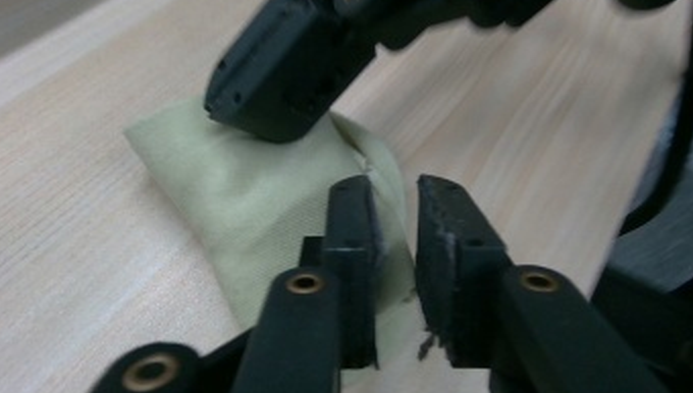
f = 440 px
Relative to the camera, the spot at (3, 377) sits at a depth of 11.6 centimeters.
The small pale green cloth at (241, 190) lies at roughly 11.6 centimeters from the camera.
Depth comparison of the spot at (196, 227) and the spot at (673, 320): the farther is the spot at (673, 320).
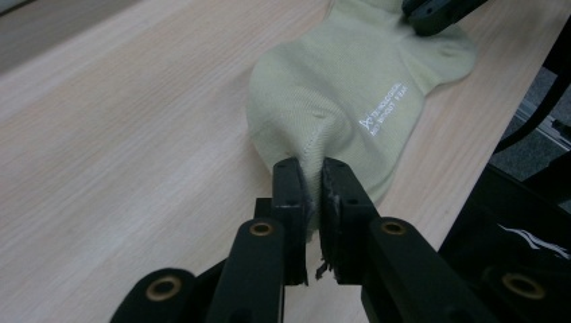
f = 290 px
Relative to the camera, the sock at (350, 86) sits at a depth of 15.6 centimeters.
The spot at (243, 77) lies at roughly 16.1 centimeters from the camera.
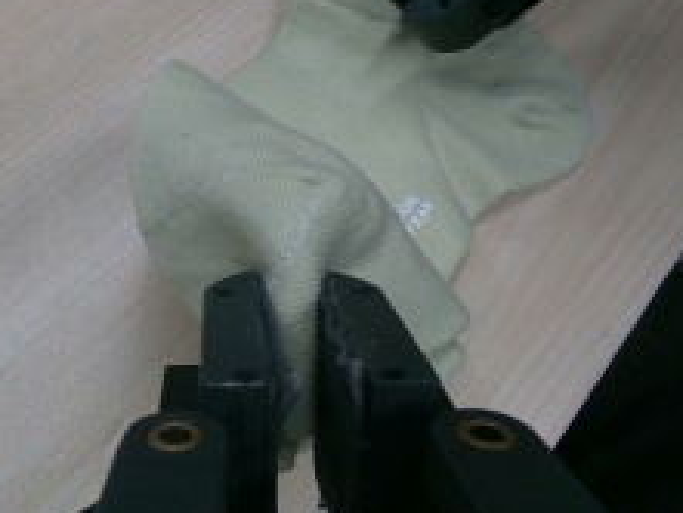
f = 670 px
Relative to the camera, the knitted cloth at (307, 220) sits at a depth of 9.9 centimeters.
The spot at (248, 387) lies at roughly 7.0 centimeters from the camera.
